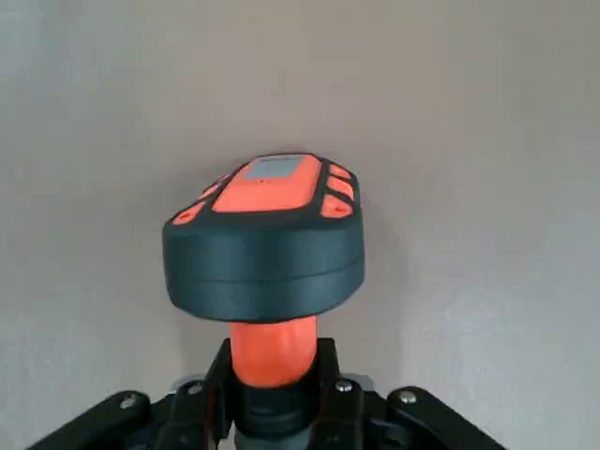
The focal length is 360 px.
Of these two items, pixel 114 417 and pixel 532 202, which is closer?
pixel 114 417

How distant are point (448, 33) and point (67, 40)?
0.652 ft

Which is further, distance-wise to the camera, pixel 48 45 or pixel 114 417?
pixel 48 45

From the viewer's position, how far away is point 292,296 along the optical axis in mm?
101

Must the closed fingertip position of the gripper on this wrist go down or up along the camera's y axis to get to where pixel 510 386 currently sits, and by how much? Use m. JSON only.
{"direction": "down", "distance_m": 0.030}

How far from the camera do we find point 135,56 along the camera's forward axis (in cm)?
18.7

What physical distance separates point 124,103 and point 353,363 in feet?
0.590

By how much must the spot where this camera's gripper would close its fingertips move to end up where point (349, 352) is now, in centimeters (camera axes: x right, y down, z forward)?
(3.3, 1.1, 3.3)

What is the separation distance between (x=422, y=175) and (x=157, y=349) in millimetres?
164

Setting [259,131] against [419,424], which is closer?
[419,424]

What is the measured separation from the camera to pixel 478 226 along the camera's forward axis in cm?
19.0

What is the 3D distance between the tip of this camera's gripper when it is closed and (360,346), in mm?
52

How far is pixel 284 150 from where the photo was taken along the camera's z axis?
0.616ft

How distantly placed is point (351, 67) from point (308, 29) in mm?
30

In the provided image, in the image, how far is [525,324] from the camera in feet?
0.625

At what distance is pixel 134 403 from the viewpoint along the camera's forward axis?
102mm

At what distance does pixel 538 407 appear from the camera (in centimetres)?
19.0

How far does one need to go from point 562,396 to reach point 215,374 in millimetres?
185

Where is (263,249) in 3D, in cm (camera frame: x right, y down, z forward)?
(-1.0, 0.6, 9.8)

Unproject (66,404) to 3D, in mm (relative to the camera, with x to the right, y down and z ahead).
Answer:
(-120, 91, 185)

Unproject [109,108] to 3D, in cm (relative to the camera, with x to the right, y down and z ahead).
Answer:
(-9.9, -6.1, 18.6)

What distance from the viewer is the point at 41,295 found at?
0.185m

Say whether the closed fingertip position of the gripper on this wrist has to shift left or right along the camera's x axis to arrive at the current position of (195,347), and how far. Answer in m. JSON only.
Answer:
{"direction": "left", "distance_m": 0.046}

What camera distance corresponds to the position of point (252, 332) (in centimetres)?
11.6

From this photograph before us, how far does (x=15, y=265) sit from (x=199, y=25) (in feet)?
0.511
